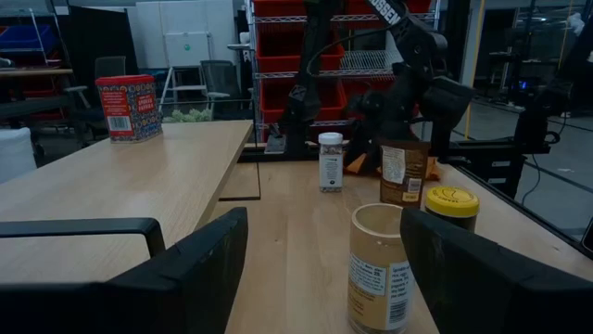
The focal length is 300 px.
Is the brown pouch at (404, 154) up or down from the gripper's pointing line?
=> Down
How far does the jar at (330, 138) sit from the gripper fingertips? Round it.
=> 44 cm
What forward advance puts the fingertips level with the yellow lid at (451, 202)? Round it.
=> 17 cm
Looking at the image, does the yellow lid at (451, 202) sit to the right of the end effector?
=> Yes
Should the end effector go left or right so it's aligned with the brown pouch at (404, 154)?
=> Right
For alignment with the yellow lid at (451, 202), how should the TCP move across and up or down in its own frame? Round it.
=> 14 cm right, 7 cm down
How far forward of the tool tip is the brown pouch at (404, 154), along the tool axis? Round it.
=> 30 cm
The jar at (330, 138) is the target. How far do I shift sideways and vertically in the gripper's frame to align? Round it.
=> 5 cm right, 8 cm down
